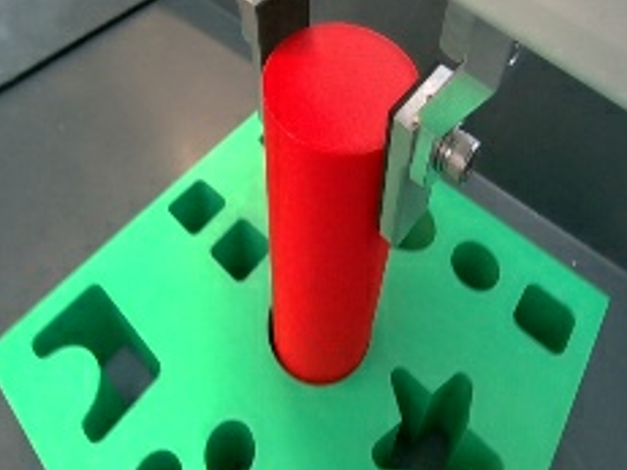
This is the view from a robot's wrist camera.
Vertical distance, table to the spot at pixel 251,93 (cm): 0.0
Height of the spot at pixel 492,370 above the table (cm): 5.0
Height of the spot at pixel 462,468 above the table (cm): 2.2
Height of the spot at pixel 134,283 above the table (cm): 5.0
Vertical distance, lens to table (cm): 23.6
